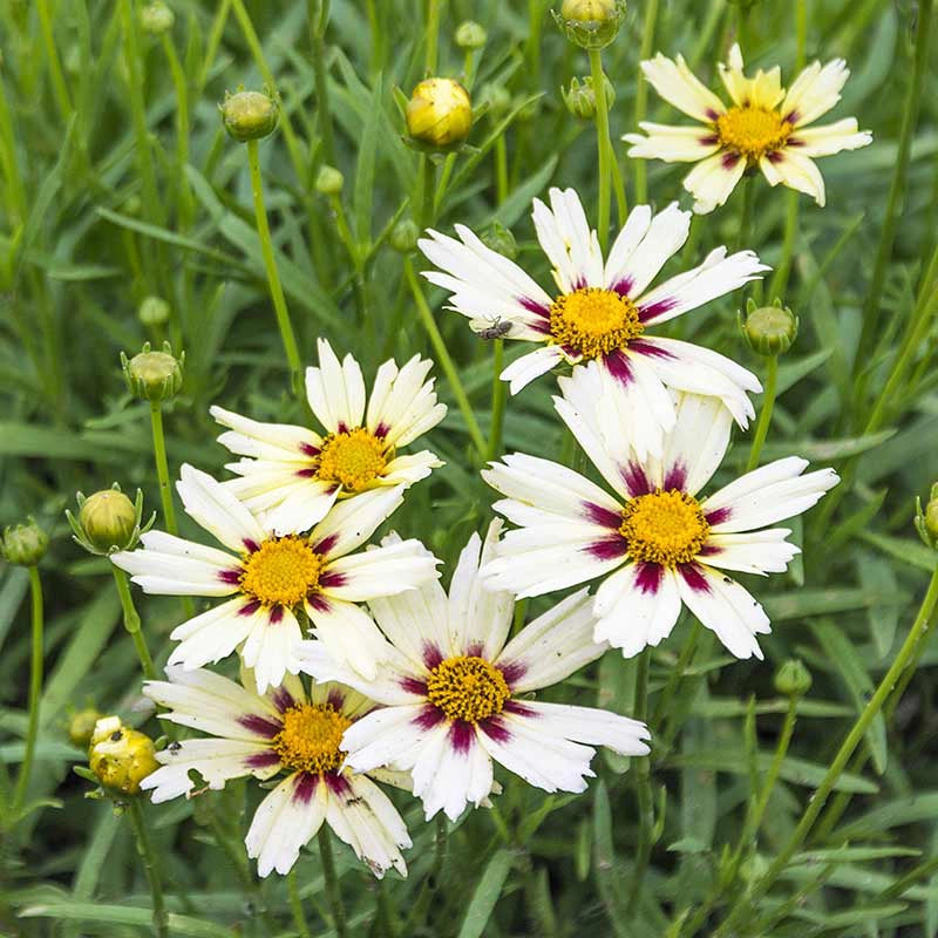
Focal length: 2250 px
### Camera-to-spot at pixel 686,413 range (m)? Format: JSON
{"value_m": 0.342}

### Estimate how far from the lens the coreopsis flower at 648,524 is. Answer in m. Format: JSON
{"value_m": 0.332}

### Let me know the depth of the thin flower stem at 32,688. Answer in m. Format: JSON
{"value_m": 0.369}

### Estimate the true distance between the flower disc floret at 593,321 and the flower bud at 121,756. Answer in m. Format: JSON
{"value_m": 0.097}

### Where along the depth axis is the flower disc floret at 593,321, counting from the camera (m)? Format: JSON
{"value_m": 0.345}

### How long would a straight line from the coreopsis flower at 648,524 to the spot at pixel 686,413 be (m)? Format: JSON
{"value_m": 0.021}

